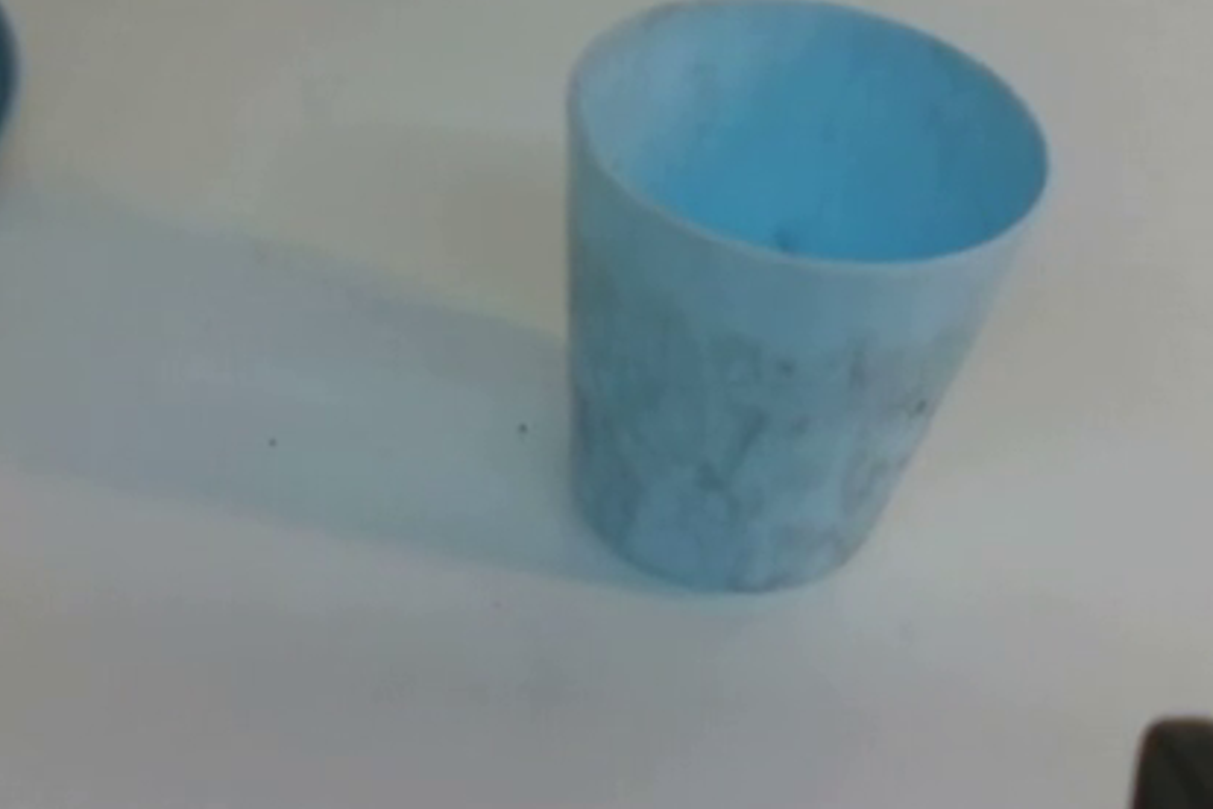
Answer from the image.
Q: Looking at the light blue cup @ (795, 288), how wide is it?
A: 0.068 meters.
Q: Estimate the actual length of the light blue cup @ (795, 288).
A: 0.104 meters.
